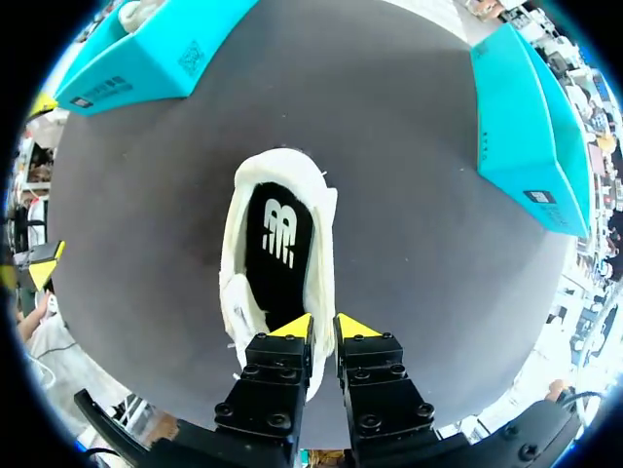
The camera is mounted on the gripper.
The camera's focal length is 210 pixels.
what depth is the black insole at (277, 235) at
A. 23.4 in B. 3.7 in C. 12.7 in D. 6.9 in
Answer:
D
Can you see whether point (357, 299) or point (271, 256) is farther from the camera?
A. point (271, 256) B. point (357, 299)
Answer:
B
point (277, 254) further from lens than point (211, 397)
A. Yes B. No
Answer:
B
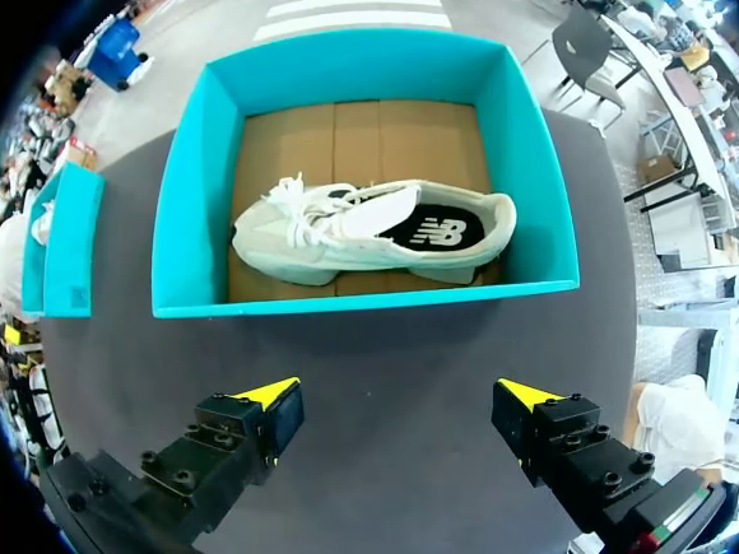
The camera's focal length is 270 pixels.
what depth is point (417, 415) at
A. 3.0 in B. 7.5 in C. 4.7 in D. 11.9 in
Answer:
D
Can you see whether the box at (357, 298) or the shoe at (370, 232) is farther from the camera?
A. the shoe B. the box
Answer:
A
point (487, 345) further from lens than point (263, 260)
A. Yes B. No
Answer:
A
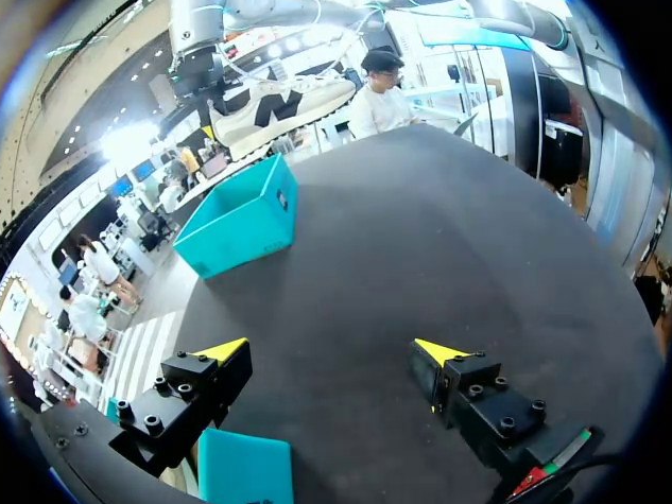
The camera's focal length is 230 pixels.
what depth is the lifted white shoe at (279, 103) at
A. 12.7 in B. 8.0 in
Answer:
A
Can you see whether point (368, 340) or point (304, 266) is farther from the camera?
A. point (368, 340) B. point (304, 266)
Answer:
B
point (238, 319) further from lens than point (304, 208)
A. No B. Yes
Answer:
A
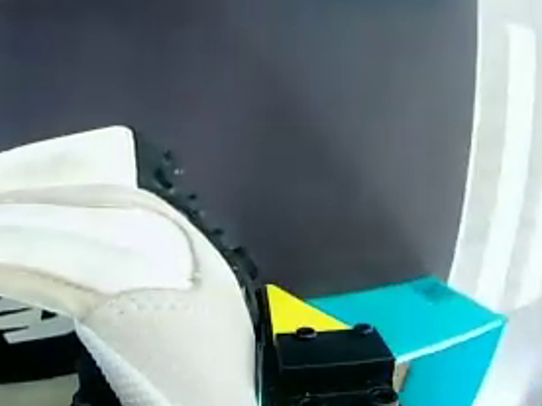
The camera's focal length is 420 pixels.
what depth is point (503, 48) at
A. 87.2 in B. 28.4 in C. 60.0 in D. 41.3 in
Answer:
C
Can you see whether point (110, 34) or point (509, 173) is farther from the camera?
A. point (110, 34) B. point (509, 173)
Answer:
B
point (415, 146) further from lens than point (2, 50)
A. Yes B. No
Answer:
A
